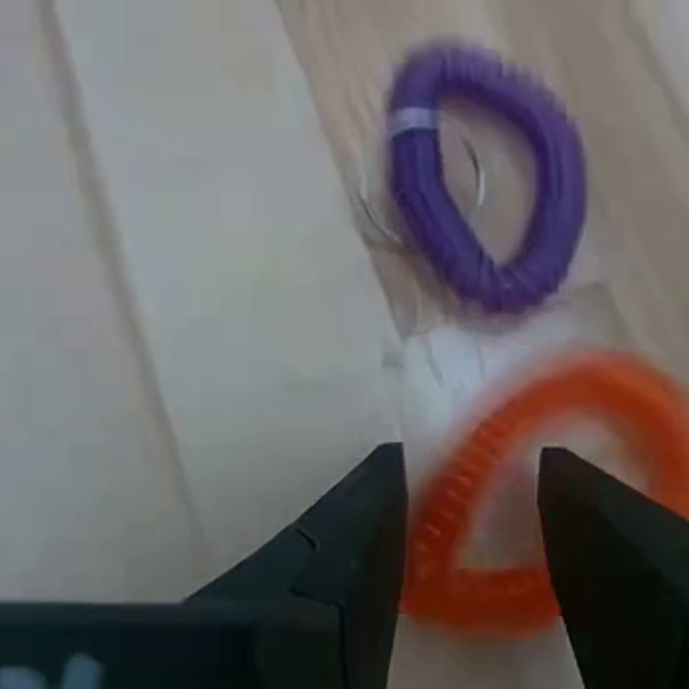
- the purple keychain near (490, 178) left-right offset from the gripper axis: right: 0.5 centimeters
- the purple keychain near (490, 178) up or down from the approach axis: up
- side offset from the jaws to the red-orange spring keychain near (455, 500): left: 0.3 centimeters
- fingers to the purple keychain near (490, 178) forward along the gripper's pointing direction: 3.5 centimeters
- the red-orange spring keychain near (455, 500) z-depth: 10.3 centimeters
